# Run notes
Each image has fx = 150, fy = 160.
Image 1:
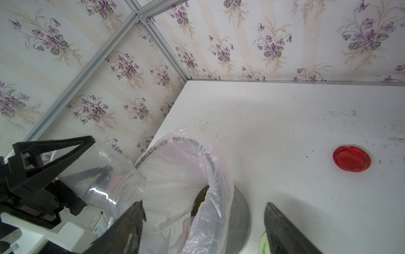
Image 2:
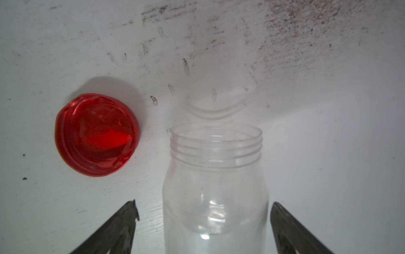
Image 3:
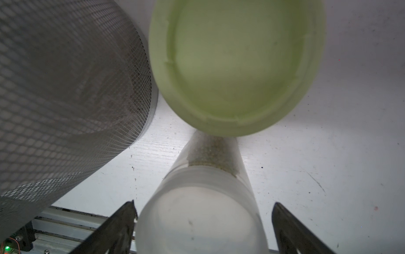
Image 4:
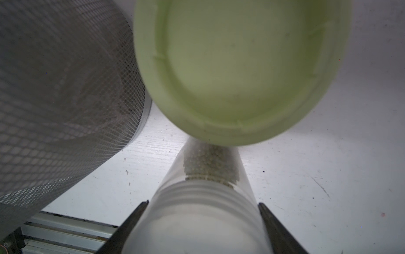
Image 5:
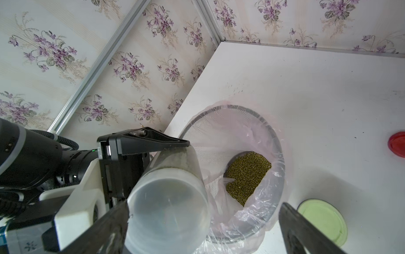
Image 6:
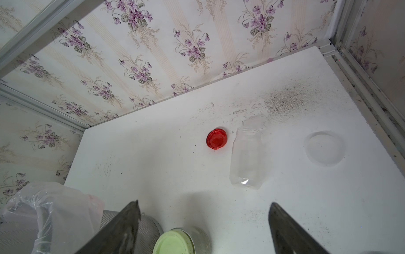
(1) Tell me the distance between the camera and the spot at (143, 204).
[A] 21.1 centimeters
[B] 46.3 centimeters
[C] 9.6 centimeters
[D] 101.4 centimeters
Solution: [B] 46.3 centimeters
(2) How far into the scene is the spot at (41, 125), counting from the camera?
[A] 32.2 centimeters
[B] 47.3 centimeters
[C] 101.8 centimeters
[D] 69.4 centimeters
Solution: [D] 69.4 centimeters
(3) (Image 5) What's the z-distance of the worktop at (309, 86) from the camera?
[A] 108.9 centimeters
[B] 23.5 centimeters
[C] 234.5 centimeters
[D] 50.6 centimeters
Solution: [D] 50.6 centimeters
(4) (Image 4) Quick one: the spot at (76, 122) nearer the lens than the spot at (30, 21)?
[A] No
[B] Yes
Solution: [A] No
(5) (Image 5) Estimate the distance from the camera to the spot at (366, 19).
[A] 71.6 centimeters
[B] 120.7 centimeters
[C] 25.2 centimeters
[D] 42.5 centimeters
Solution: [D] 42.5 centimeters
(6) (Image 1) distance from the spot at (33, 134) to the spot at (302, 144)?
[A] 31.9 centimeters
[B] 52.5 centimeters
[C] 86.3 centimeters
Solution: [C] 86.3 centimeters
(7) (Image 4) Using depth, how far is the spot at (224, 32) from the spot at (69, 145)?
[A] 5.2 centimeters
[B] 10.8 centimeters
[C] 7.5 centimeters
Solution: [B] 10.8 centimeters
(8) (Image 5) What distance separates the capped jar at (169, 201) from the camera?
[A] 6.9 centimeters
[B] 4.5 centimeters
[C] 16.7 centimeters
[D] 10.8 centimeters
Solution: [D] 10.8 centimeters
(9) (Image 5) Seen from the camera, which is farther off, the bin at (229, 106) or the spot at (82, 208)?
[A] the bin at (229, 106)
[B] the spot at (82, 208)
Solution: [A] the bin at (229, 106)
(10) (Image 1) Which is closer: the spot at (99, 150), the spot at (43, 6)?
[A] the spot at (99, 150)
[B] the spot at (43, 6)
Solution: [A] the spot at (99, 150)
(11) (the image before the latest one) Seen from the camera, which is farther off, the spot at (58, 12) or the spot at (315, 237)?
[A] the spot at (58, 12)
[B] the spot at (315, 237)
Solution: [A] the spot at (58, 12)
